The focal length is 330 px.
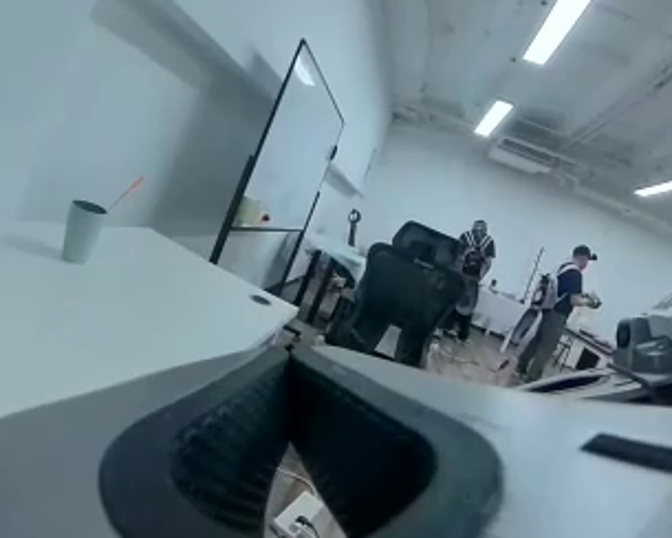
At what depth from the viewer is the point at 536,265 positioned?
5145 mm

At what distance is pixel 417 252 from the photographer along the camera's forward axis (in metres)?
1.646

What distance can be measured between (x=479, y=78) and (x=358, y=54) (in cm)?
206.0

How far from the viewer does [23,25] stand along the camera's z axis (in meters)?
0.355

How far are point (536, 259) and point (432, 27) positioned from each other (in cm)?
391.1

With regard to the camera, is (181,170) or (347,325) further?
(347,325)

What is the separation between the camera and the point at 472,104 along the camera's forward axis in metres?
4.303

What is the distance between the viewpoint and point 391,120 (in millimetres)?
4756

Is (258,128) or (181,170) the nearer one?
(181,170)

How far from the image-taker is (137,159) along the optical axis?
1.041 metres

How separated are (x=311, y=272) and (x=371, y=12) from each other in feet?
8.246

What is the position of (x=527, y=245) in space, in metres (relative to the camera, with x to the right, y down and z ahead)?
(3.048, -0.263, 5.097)

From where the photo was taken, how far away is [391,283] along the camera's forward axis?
66.67 inches

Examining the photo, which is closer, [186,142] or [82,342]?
[82,342]

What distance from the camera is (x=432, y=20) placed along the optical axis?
2.713 m

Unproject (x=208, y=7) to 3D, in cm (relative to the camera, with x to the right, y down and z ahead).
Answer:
(-39.7, -83.5, 80.4)

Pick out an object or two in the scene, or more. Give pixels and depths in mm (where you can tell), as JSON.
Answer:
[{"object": "small grey cup", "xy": [82, 230], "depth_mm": 539}, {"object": "white table", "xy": [45, 314], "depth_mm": 383}, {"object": "thin pale stick", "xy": [126, 192]}]

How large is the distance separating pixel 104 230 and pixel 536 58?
3108mm
